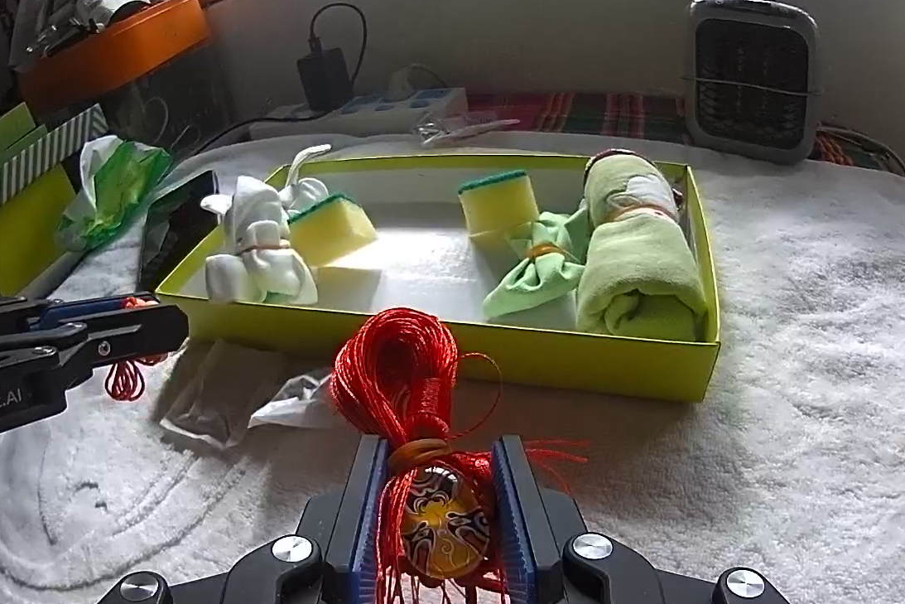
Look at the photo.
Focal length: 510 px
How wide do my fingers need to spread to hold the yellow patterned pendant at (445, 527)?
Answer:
0.7 inches.
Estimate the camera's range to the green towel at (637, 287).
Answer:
7.2 inches.
